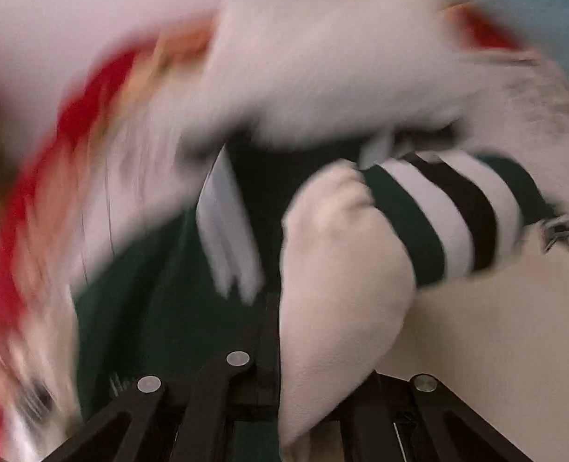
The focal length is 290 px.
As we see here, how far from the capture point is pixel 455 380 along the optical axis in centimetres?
12.6

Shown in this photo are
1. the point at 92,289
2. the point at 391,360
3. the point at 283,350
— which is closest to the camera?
the point at 283,350

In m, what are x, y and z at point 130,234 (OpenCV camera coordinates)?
(-0.136, 0.004, 0.230)

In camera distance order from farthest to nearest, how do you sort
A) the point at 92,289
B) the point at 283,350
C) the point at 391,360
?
the point at 92,289 → the point at 391,360 → the point at 283,350

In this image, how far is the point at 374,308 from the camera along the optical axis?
0.235 ft

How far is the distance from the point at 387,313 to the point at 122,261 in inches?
8.24

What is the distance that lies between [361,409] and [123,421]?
6.1 centimetres

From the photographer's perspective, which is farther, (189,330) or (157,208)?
(157,208)

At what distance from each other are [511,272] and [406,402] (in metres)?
0.146

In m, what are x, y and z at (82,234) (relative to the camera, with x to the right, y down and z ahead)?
(-0.223, 0.005, 0.261)

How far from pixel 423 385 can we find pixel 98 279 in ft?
0.790

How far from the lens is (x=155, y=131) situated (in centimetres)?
31.8

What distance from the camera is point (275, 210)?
7.36 inches

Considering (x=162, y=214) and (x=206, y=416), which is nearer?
(x=206, y=416)

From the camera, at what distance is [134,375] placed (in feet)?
0.523

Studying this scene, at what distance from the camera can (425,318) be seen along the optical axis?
15.1 centimetres

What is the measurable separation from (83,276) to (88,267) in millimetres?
10

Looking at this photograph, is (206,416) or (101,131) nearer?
(206,416)

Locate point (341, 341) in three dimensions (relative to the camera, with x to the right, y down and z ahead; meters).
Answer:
(0.015, 0.029, 0.070)

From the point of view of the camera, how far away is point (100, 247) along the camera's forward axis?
0.242 meters

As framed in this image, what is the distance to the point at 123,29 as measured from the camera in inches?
24.57

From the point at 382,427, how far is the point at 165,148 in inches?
12.44

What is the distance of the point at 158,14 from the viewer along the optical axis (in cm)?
60.5
